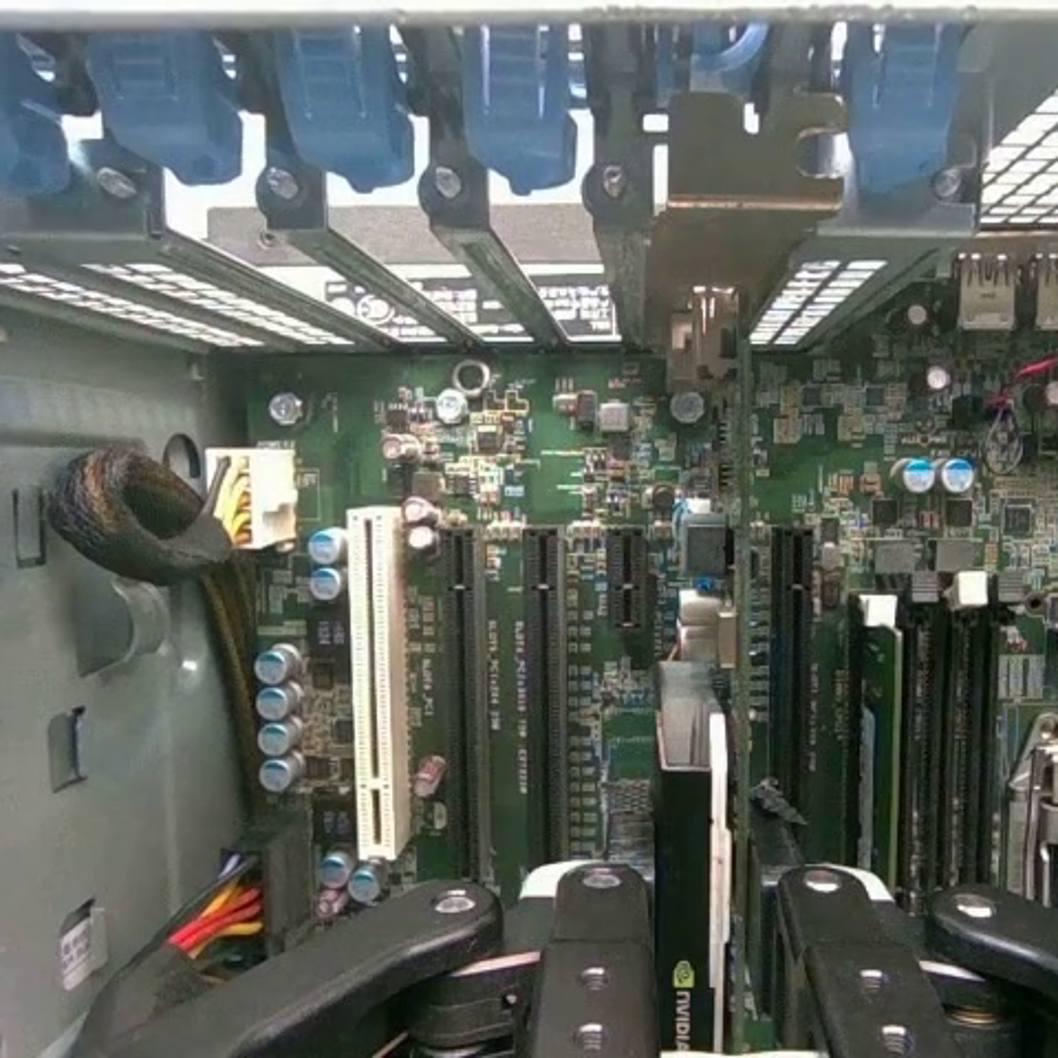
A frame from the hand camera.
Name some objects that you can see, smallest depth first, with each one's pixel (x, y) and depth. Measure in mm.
- blue plastic clip: [340, 89]; 91 mm
- blue plastic clip: [516, 82]; 91 mm
- blue plastic clip: [900, 98]; 92 mm
- blue plastic clip: [168, 100]; 93 mm
- blue plastic clip: [717, 65]; 95 mm
- black braided cable: [122, 510]; 157 mm

